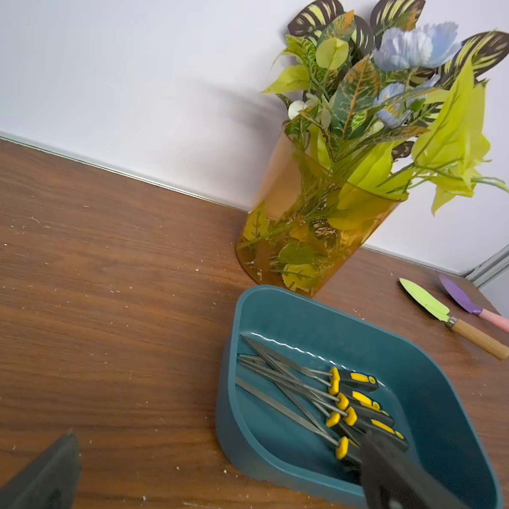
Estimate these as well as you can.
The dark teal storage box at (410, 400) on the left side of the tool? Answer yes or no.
No
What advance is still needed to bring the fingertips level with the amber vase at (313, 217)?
27 centimetres
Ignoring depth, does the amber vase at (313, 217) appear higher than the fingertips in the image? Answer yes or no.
Yes
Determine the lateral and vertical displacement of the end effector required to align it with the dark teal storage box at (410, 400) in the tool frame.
Right 22 centimetres and down 18 centimetres
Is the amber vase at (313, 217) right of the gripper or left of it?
Right
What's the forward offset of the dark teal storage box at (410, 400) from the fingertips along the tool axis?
17 centimetres
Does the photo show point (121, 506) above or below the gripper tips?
Below
